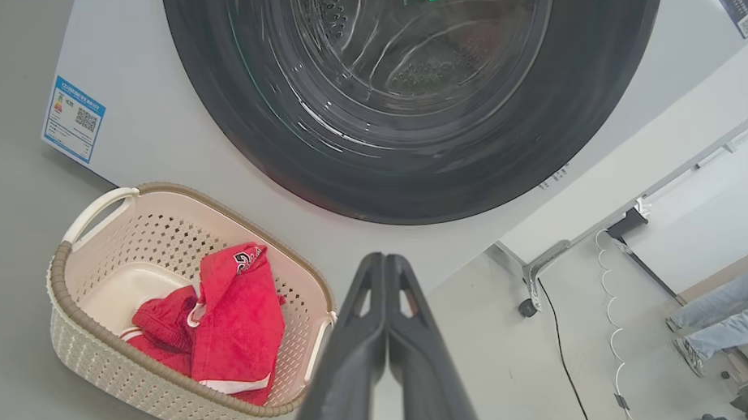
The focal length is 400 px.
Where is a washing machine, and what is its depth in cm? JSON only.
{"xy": [373, 70], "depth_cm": 44.3}
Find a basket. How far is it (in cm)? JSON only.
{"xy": [121, 265], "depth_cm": 46.1}
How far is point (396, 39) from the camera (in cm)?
42.6
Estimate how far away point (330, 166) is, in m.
0.457
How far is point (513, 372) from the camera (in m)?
1.050
